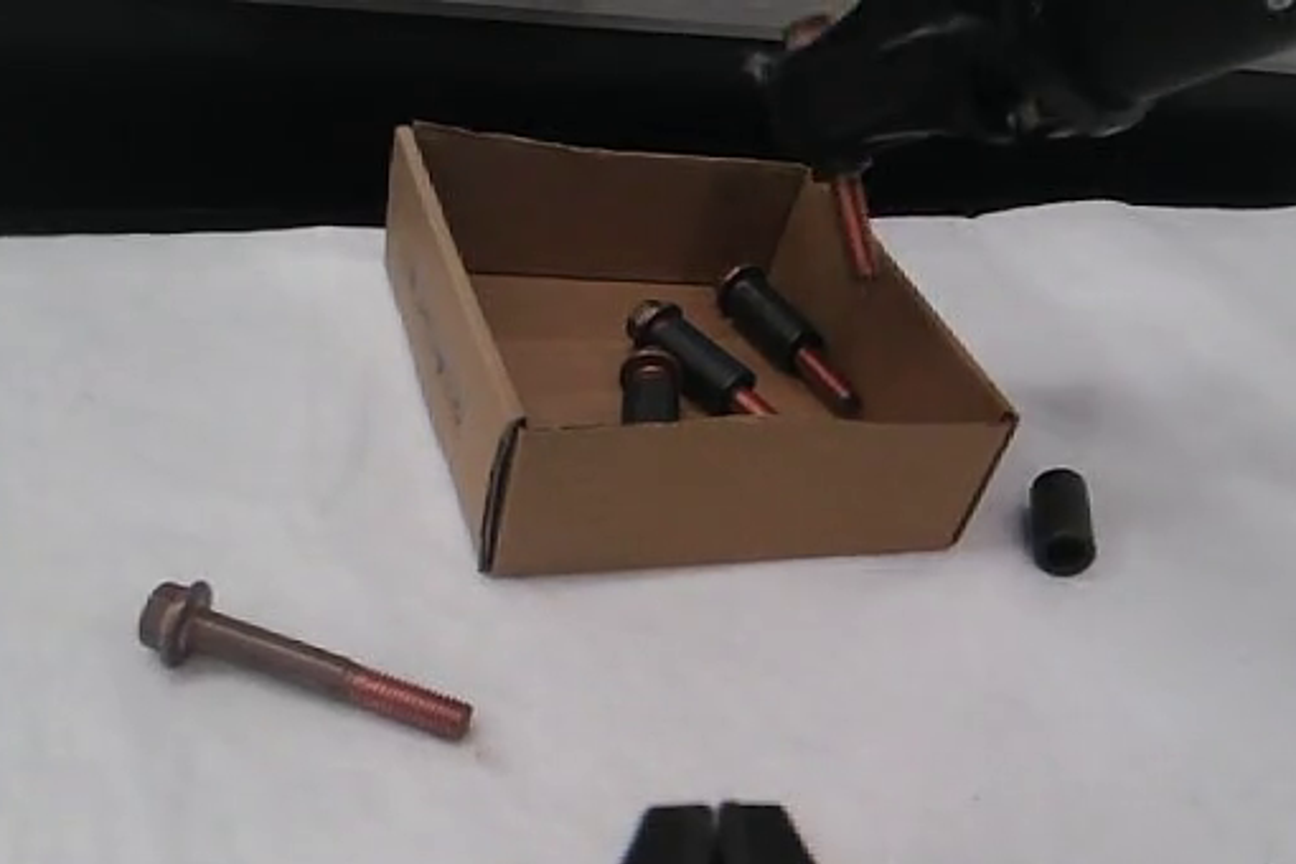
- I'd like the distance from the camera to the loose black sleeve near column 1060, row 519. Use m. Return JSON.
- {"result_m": 0.389}
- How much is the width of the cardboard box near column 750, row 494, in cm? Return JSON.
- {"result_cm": 16.7}
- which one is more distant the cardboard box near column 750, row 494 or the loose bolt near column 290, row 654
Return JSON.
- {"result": "cardboard box"}
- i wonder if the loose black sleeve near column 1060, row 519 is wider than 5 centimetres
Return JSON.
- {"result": false}
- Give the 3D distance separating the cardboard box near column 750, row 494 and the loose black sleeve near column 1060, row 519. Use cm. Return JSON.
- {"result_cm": 11.1}
